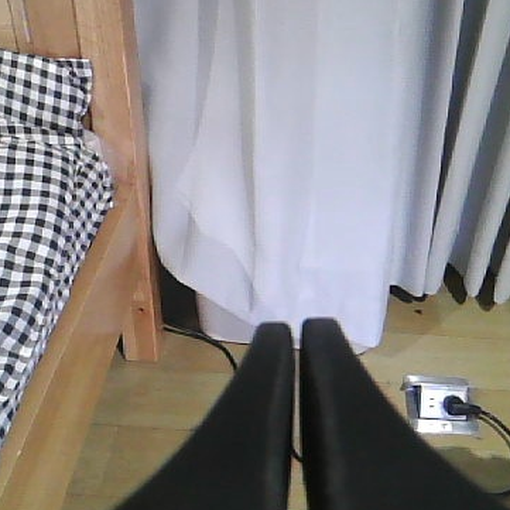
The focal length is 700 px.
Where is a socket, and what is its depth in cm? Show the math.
Position in the image: (425, 392)
Edges: (439, 433), (441, 378)
Apparent span = √((441 - 439)² + (433 - 378)²) = 55 px
Actual span ≈ 9.6 cm
Distance from the camera = focal length × actual span / apparent span = 700 × 9.6 / 55 = 122.2 cm
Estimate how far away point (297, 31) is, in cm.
102.4
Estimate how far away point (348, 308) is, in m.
1.265
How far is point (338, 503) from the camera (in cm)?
6.9
